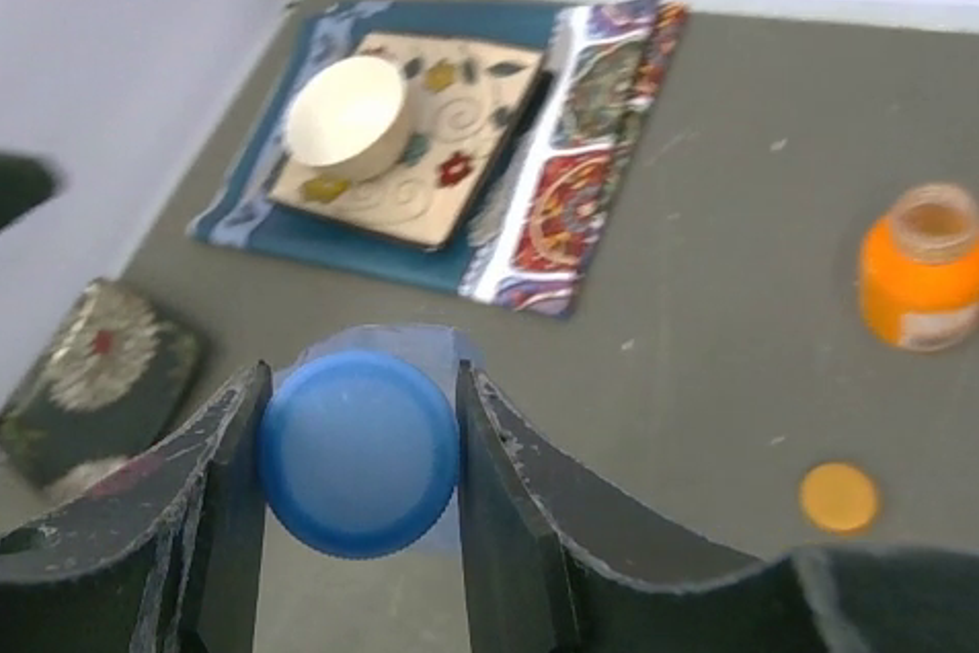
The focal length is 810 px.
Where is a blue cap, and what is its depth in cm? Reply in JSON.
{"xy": [358, 430], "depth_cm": 12.6}
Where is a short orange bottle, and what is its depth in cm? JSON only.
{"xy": [928, 270], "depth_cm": 41.6}
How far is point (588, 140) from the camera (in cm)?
65.0
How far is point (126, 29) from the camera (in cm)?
84.9
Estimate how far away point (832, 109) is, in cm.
57.9
